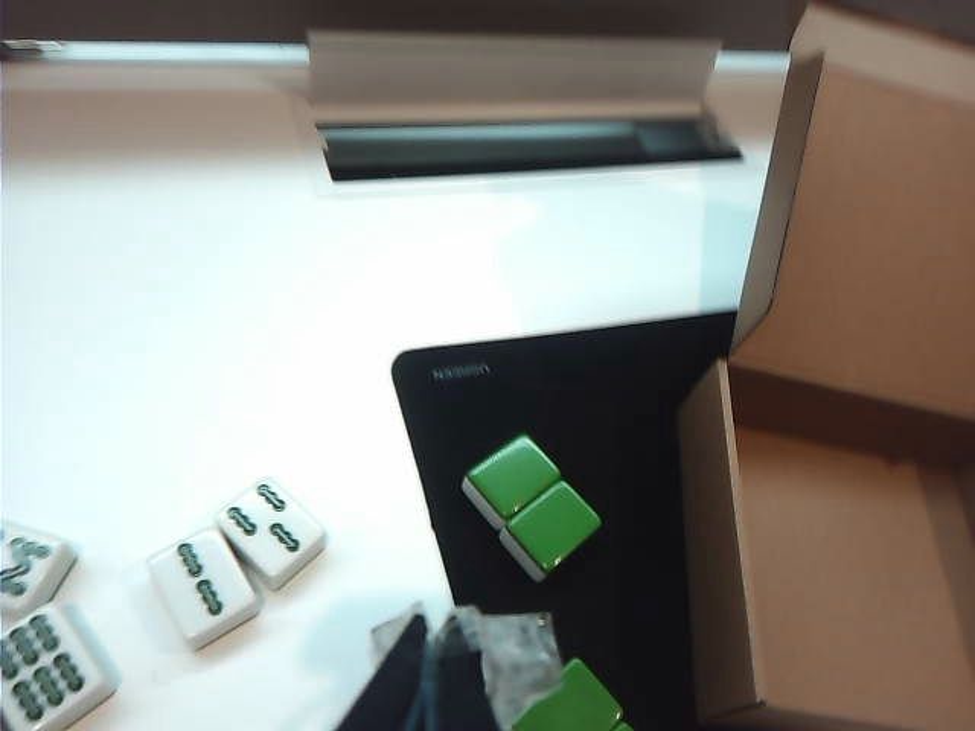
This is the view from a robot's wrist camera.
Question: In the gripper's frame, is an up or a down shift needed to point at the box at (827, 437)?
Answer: Shift down.

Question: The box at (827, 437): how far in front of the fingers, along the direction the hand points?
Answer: About 306 millimeters along the axis.

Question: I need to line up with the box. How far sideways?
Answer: Approximately 216 millimeters right.

